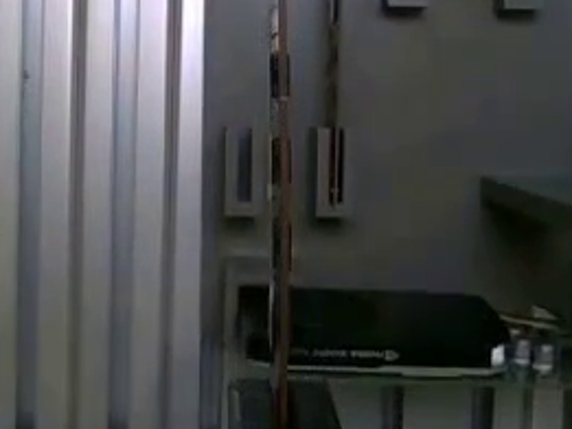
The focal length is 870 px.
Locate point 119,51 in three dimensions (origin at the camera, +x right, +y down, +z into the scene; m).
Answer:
(-0.069, -0.068, 0.352)

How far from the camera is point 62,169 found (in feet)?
1.168

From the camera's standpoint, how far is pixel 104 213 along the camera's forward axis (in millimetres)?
360

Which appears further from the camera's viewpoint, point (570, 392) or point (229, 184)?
point (570, 392)

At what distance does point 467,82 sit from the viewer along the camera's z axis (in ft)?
1.188

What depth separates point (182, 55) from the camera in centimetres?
35.4

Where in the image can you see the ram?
(281, 165)

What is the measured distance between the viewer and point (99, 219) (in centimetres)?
36.0

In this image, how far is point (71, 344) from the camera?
1.201 feet

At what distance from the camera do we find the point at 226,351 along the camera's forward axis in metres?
0.365

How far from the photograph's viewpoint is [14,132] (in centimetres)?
35.2

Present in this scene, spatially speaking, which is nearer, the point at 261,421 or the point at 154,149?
the point at 261,421

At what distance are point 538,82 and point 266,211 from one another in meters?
0.125

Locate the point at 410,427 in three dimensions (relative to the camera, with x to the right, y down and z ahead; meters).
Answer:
(0.053, 0.091, 0.387)

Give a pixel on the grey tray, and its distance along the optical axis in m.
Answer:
(448, 121), 0.363 m

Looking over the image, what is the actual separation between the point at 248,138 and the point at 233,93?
2.1 centimetres

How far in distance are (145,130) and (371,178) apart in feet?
0.314

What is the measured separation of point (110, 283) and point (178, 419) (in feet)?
0.214

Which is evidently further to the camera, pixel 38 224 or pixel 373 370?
pixel 38 224
